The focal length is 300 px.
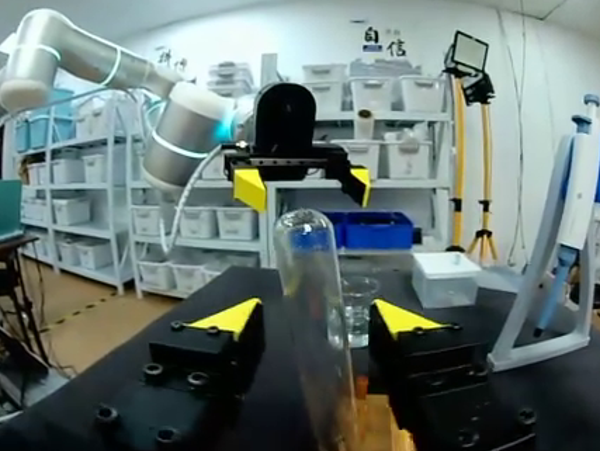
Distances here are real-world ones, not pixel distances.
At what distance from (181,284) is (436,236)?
1.915 metres

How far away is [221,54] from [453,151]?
2117 mm

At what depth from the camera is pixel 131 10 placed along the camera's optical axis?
193.8cm

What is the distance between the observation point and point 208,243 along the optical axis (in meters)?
2.021

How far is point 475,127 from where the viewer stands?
1.987m

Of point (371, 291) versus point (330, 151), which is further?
point (371, 291)

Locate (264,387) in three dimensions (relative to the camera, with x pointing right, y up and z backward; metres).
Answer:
(-0.040, -0.178, -0.290)

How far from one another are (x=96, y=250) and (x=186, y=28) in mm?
2355

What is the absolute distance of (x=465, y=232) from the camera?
2.121m

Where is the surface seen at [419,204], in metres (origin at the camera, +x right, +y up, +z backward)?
(0.938, 0.155, -2.204)

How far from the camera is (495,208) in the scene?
81.59 inches

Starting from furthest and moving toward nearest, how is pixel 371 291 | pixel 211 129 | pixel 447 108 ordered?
pixel 447 108, pixel 211 129, pixel 371 291

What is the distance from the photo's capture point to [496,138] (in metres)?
1.980

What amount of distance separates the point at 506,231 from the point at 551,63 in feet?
5.625

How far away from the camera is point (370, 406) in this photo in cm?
23.1

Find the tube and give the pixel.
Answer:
[315,305]

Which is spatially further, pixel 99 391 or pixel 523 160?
pixel 523 160

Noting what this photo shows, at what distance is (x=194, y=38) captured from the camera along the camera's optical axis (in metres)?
2.322
